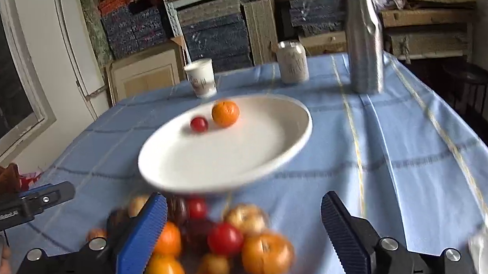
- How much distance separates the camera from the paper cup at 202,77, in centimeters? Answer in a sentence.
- In camera coordinates, the paper cup at 202,77 has a depth of 57.4 centimeters.
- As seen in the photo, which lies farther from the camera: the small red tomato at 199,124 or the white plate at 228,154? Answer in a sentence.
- Looking at the small red tomato at 199,124 and the white plate at 228,154, the one further back is the small red tomato.
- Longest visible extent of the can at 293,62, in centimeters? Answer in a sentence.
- The maximum extent of the can at 293,62 is roughly 9.8 centimeters.
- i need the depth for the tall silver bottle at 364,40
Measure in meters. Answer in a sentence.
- The camera is separated from the tall silver bottle at 364,40 by 0.371 meters.
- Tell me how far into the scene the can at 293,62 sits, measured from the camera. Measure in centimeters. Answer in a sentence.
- Seen from the camera, the can at 293,62 lies at a depth of 50.4 centimeters.
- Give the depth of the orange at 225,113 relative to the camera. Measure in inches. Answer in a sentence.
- The orange at 225,113 appears at a camera distance of 15.9 inches.
